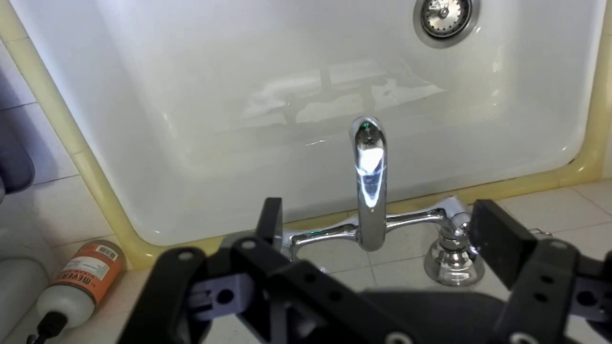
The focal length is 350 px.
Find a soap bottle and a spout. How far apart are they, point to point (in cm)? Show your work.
Soap bottle: at (69, 300), depth ≈ 45.5 cm
Spout: at (368, 140), depth ≈ 30.2 cm
Gap across the image ≈ 41.0 cm
Depth gap = 45.5 − 30.2 = 15.3 cm
Straight-line distance = √(gap across the image² + depth gap²) = √(41.0² + 15.3²) = 43.8 cm
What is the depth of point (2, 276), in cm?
52.4
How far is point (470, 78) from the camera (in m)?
0.638
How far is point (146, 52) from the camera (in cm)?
59.3
